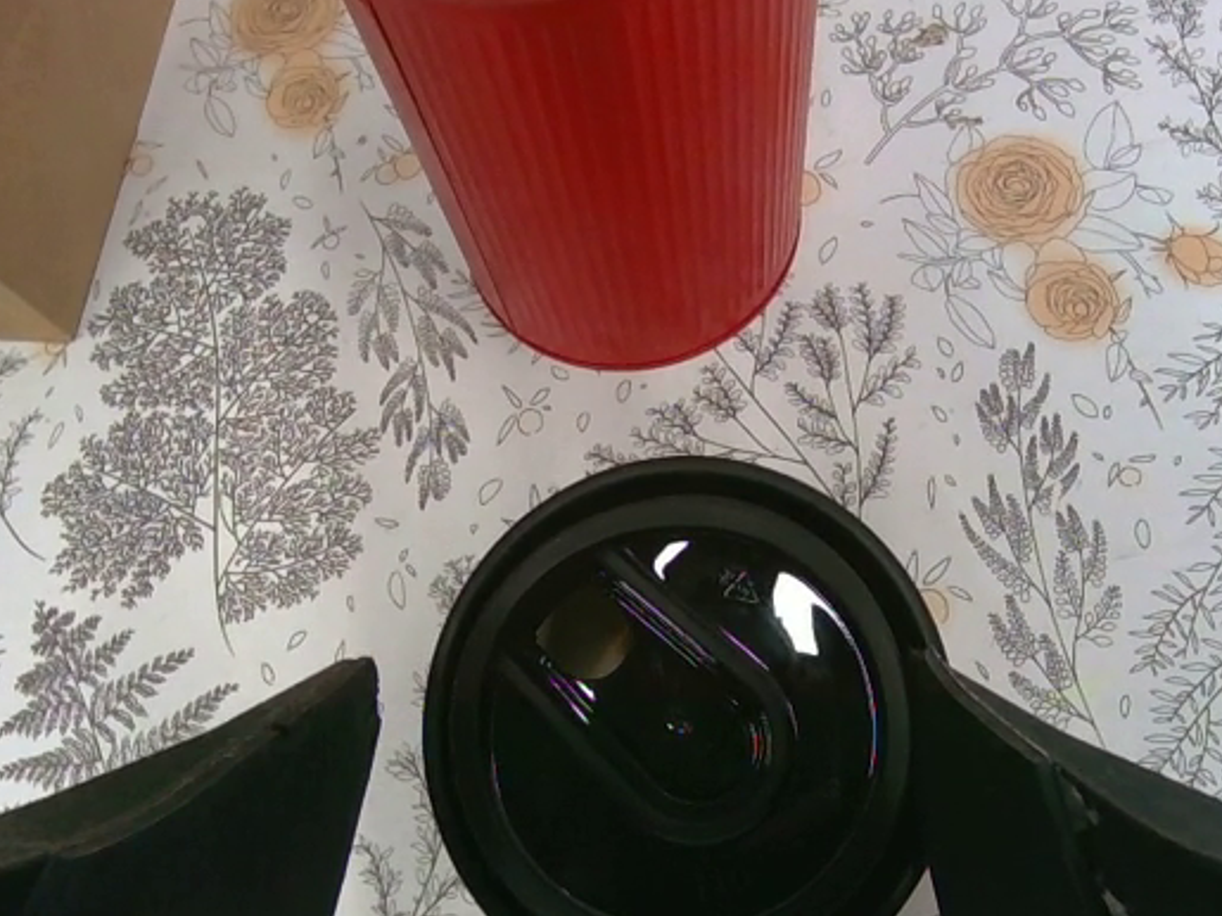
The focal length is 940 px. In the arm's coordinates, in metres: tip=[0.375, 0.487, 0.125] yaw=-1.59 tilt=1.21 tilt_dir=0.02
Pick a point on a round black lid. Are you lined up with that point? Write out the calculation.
Round black lid: at (670, 710)
Spot straight below the gripper: (637, 680)
Gap right in the image: about 0.005 m
Gap up in the image: about -0.005 m
Image right, in the arm's axes = (cos(yaw), sin(yaw)) = (cos(-1.59), sin(-1.59)) = (-0.019, -1.000)
Image up, in the arm's axes = (-sin(yaw), cos(yaw)) = (1.000, -0.019)
Move = gap right * image right + gap up * image up = 0.005 * (-0.019, -1.000) + (-0.005) * (1.000, -0.019) = (-0.005, -0.005) m
Target = tip + move = (0.375, 0.487) + (-0.005, -0.005) = (0.370, 0.482) m
Length of the move = sqrt((-0.005)^2 + (-0.005)^2) = 0.007 m
Lined up (within 0.02 m)? 0.007 < 0.02, so yes
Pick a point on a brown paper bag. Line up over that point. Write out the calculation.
Brown paper bag: at (15, 77)
Spot straight below the gripper: (637, 680)
Gap right in the image: about -0.188 m
Gap up in the image: about 0.188 m
Image right, in the arm's axes = (cos(yaw), sin(yaw)) = (cos(-1.59), sin(-1.59)) = (-0.019, -1.000)
Image up, in the arm's axes = (-sin(yaw), cos(yaw)) = (1.000, -0.019)
Move = gap right * image right + gap up * image up = -0.188 * (-0.019, -1.000) + 0.188 * (1.000, -0.019) = (0.192, 0.184) m
Target = tip + move = (0.375, 0.487) + (0.192, 0.184) = (0.567, 0.671) m
Length of the move = sqrt(0.192^2 + 0.184^2) = 0.266 m
Lined up before the move (within 0.02 m)? 0.266 >= 0.02, so no
